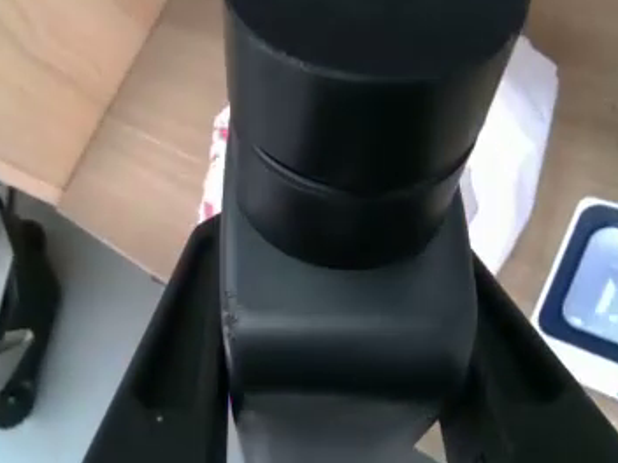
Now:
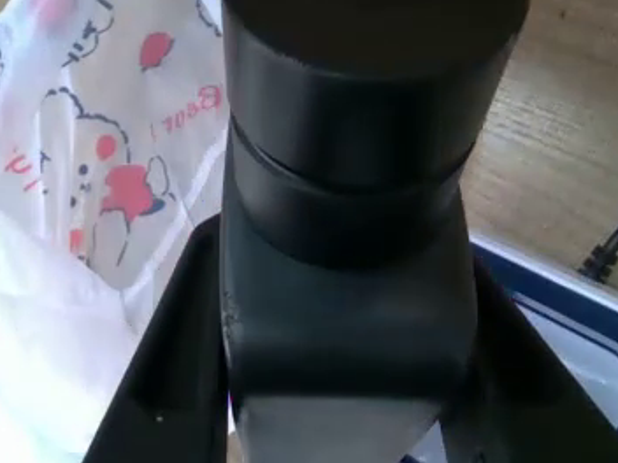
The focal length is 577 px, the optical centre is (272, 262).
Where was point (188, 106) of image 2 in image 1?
hidden
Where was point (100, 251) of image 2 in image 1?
hidden
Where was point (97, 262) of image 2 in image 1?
hidden
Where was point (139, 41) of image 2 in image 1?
hidden
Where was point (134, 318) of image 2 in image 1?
hidden
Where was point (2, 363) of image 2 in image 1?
hidden
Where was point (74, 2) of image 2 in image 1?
hidden
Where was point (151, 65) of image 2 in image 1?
hidden
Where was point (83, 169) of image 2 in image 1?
hidden
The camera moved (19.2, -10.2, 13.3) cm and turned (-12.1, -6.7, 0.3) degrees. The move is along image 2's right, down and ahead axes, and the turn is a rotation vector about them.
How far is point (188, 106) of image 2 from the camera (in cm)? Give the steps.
Same point in image 1: hidden, so can't triangulate
Estimated depth ≈ 36.5 cm
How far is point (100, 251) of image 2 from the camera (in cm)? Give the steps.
Same point in image 1: hidden, so can't triangulate
Estimated depth ≈ 39.3 cm
